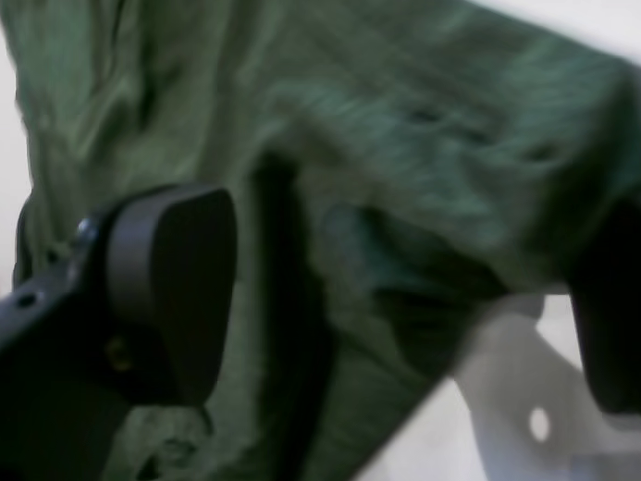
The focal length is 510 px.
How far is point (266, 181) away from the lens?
0.482ft

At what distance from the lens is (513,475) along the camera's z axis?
0.389 feet

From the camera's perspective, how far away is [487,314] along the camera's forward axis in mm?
103

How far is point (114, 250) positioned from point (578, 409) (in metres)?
0.098

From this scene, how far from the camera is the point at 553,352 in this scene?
109 mm

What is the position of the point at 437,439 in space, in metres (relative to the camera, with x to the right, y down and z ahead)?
(0.032, 0.054, 0.131)

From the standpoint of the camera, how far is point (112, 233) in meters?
0.078

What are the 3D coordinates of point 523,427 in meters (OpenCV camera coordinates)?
(0.050, 0.046, 0.115)

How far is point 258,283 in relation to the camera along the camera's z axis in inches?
5.97

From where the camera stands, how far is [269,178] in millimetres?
147

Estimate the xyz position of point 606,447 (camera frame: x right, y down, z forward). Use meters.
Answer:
(0.062, 0.045, 0.100)

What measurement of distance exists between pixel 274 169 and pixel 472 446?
3.64 inches

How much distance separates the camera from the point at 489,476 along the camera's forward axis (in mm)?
124

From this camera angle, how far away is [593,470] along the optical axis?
0.336 ft
